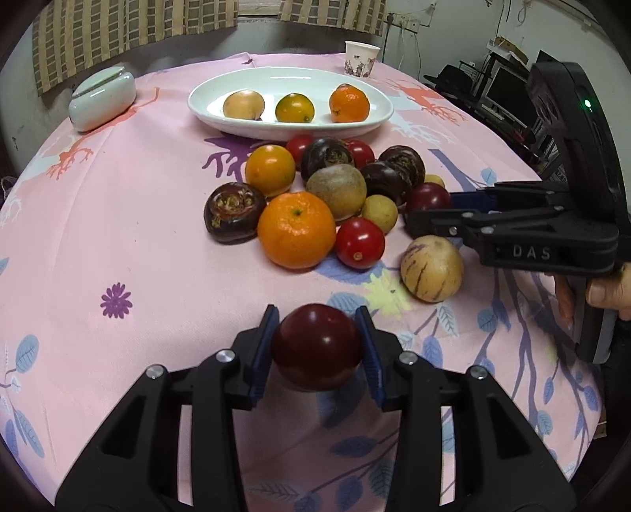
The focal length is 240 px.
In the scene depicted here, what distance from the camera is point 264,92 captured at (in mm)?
295

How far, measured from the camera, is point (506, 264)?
0.299 ft

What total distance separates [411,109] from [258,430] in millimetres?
447

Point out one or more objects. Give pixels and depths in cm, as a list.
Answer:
- brownish-green round fruit (337, 191): 14.8 cm
- smaller orange fruit (270, 169): 15.7 cm
- dark red plum (316, 345): 9.1 cm
- pink tablecloth (130, 221): 14.7 cm
- striped pale-yellow fruit (431, 269): 12.8 cm

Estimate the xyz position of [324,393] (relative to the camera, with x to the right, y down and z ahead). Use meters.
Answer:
(0.005, 0.070, 0.105)

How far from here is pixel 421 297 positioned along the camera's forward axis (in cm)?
13.7

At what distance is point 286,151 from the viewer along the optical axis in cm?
16.4

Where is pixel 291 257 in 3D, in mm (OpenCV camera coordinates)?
(-13, 4, 129)

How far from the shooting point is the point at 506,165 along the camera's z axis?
0.945 ft

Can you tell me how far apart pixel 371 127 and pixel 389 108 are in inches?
2.72

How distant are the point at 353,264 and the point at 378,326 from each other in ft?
0.13

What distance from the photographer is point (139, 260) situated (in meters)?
0.13

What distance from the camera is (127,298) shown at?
115 millimetres

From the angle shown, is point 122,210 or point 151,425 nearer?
point 151,425

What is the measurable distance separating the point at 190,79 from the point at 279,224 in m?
0.44

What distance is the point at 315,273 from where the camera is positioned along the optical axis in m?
0.15

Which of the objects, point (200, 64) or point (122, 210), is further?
point (200, 64)

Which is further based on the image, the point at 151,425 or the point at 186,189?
the point at 186,189
